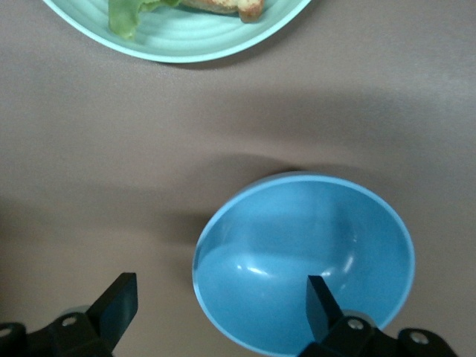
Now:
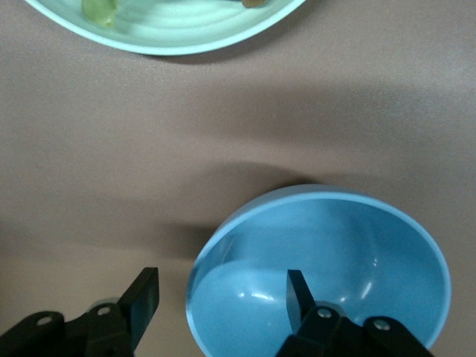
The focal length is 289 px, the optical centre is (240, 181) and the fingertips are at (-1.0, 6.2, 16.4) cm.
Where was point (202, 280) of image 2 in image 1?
[205, 257]
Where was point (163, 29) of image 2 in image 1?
[175, 40]
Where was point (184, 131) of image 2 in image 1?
[191, 127]
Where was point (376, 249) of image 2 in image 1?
[356, 227]
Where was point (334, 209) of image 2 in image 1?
[319, 194]
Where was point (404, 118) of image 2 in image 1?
[380, 116]
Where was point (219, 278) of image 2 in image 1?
[220, 256]
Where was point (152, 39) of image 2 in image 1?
[164, 49]
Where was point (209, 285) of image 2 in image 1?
[211, 260]
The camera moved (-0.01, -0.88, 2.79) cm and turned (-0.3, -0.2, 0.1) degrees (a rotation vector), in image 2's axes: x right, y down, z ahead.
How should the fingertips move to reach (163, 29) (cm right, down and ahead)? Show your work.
Same point in image 1: (175, 40)
Lens distortion: small, but there's too little parallax to triangulate reliably
Estimated depth ≈ 14.8 cm
Right of the camera = (x - centre x) · depth / focal length = (163 - 240) · 14.8 / 289 = -3.9 cm
Down from the camera = (y - centre y) · depth / focal length = (29 - 181) · 14.8 / 289 = -7.8 cm
From the fingertips = (right, down, depth) - fingertips = (-3.9, -7.8, 14.8) - (-1.0, 6.2, 16.4) = (-2.9, -14.0, -1.6) cm
Would the fingertips close on that exact spot? no
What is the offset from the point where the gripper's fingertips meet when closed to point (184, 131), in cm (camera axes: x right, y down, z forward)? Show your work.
Same point in image 1: (191, 127)
Lens distortion: small
Without the rotation = (191, 127) rotated by (0.3, 0.2, -0.1) degrees = (192, 126)
Disparity in x = 192 - 184 = 8 px, too small to triangulate
Estimated depth ≈ 17.7 cm
Right of the camera = (x - centre x) · depth / focal length = (184 - 240) · 17.7 / 289 = -3.4 cm
Down from the camera = (y - centre y) · depth / focal length = (131 - 181) · 17.7 / 289 = -3.1 cm
From the fingertips = (right, down, depth) - fingertips = (-3.4, -3.1, 17.7) - (-1.0, 6.2, 16.4) = (-2.4, -9.3, 1.3) cm
Would the fingertips close on that exact spot? no
